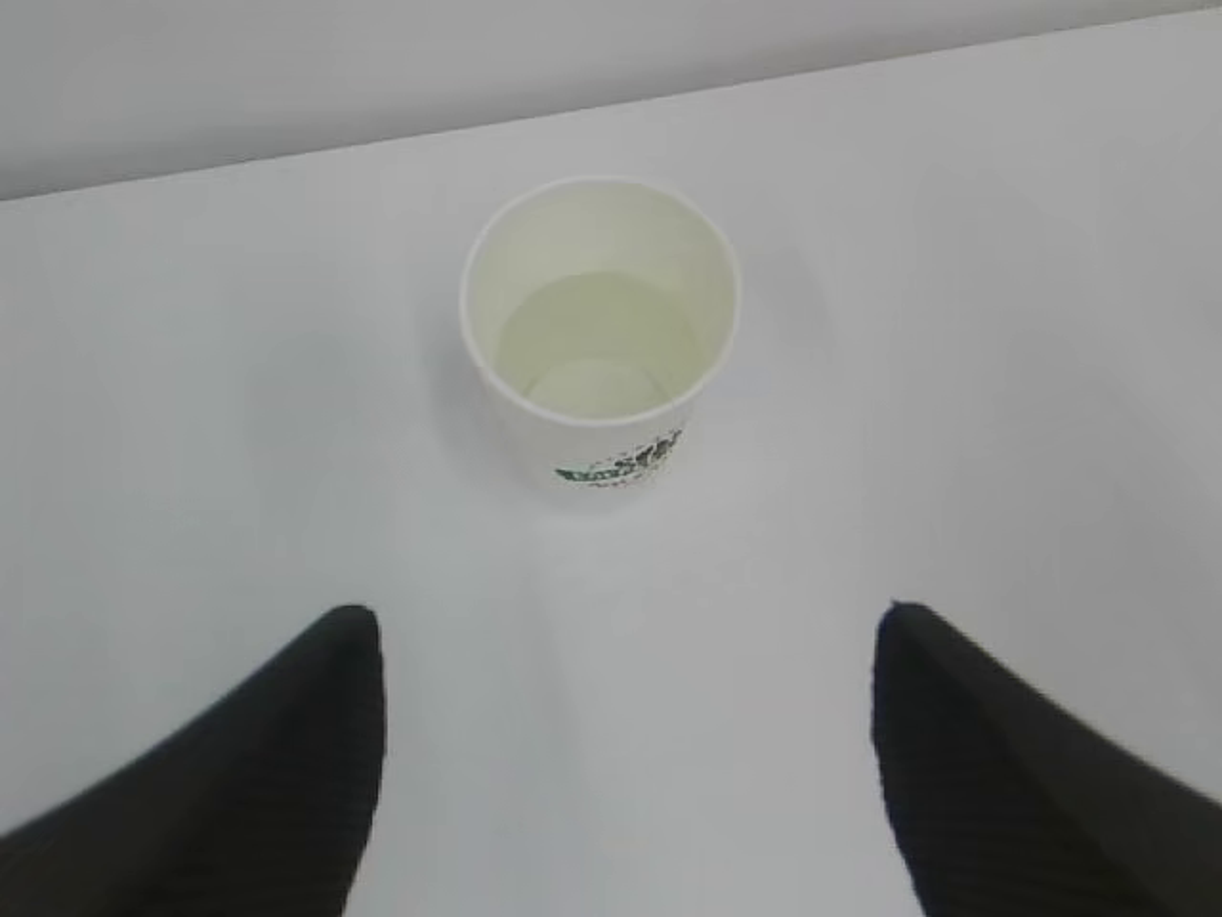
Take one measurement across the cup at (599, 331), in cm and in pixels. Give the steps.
Physical span ≈ 10.3 cm
Edges: (599, 178), (599, 490)
Span in the image = 490 - 178 = 312 px
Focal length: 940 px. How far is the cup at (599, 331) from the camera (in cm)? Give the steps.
Depth = focal length × physical span / span in the image = 940 × 10.3 / 312 = 31.0 cm
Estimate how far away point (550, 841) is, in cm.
31.9
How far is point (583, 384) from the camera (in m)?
0.392
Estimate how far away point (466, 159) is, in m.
0.450
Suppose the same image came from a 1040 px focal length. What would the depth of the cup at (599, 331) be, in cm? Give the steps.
Depth = focal length × physical span / span in the image = 1040 × 10.3 / 312 = 34.3 cm
